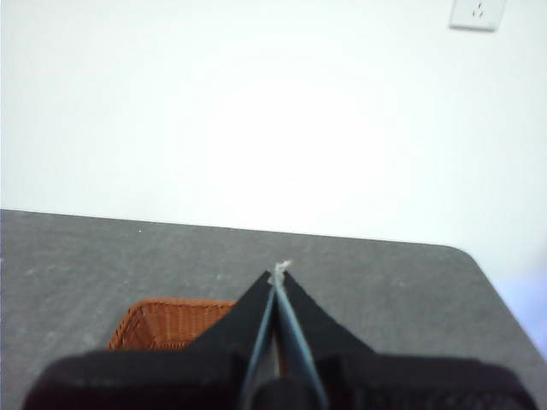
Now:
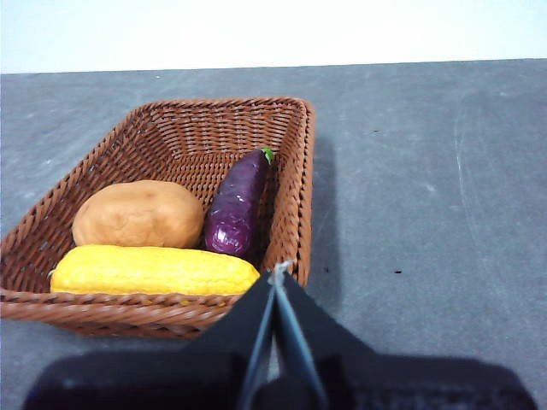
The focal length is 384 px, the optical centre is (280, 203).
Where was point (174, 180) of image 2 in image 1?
hidden
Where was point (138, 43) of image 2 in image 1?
[126, 200]
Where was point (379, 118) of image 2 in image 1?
hidden
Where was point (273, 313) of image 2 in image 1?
on the gripper
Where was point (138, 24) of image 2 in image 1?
[129, 187]
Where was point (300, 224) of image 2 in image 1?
out of view
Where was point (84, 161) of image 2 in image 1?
hidden
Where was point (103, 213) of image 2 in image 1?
out of view
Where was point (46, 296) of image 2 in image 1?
out of view
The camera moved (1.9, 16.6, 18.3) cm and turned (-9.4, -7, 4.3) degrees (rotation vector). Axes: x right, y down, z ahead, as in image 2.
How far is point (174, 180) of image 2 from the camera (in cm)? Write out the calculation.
Same point in image 1: hidden, so can't triangulate
Depth by eye ≈ 39.1 cm
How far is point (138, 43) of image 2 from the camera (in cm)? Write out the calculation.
Same point in image 1: (126, 200)
Lens distortion: small
Without the rotation = (126, 200) rotated by (9.4, 7, -4.3) degrees = (175, 147)
Parallax in y = 147 − 43 = 104 px
Pixels from centre = 147 − 203 = -56 px
Depth = (focal length × move down − pixels from centre × move ahead) / parallax = (384 × 16.6 − (-56) × 18.3) / 104 = (6374.4 − (-1024.8)) / 104 = 7399.2 / 104 = 71.1 cm
